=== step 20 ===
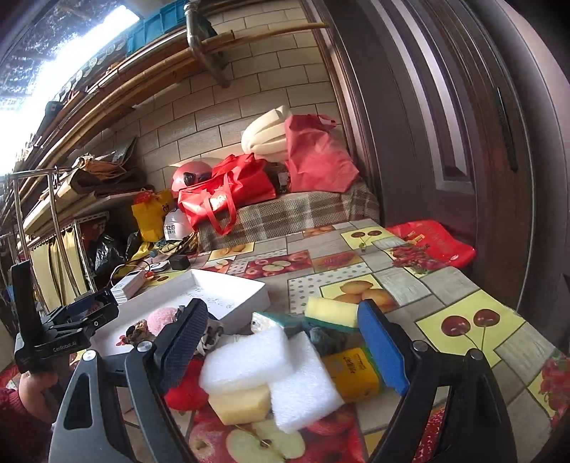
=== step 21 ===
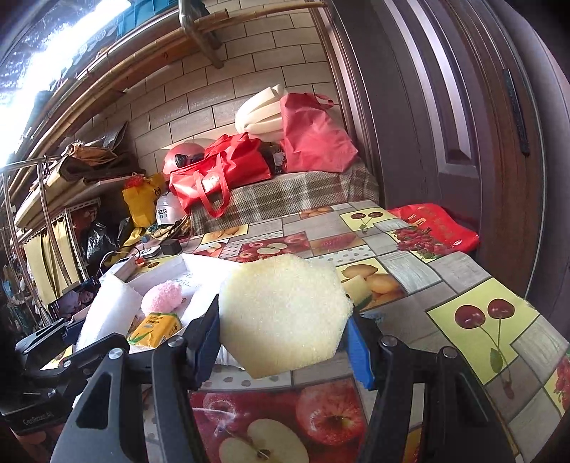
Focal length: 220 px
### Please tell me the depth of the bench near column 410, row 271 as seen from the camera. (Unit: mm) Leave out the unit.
276

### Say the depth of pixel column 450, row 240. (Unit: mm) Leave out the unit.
493

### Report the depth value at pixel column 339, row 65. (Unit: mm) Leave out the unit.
693

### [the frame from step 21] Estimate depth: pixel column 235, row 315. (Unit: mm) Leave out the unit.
96

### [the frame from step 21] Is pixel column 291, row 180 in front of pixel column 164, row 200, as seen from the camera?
Yes.

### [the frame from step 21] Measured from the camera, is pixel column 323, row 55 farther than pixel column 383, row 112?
Yes.

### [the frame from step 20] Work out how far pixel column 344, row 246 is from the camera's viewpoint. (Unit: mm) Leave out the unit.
534

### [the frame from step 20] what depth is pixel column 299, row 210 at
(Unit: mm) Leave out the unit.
819

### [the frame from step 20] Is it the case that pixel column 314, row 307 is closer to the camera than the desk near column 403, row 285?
Yes.

